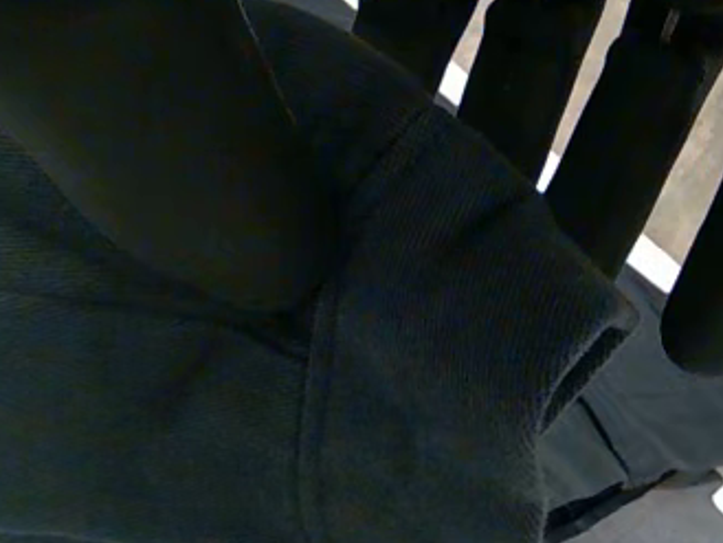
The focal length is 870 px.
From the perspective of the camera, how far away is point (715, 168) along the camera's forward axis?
2.045ft

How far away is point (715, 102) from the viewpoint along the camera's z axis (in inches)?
24.51

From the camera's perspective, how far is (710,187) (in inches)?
24.64

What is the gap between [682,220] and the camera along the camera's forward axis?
640mm

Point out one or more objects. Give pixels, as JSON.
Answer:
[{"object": "waistband", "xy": [453, 355]}]
